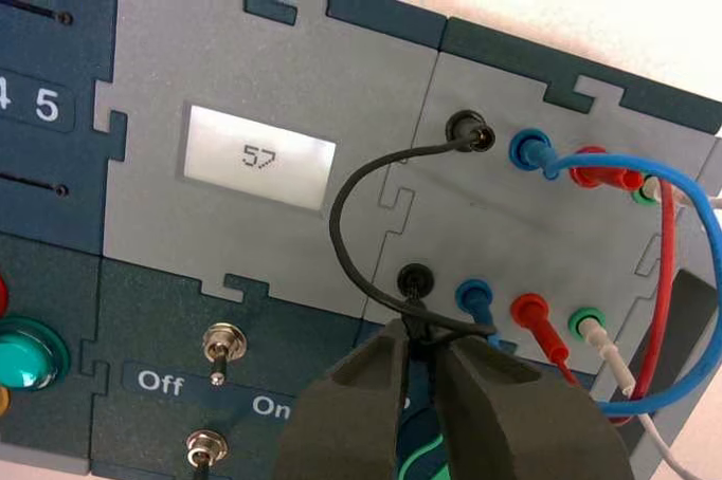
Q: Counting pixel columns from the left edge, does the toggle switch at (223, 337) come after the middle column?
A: no
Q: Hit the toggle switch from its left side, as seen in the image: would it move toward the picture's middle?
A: yes
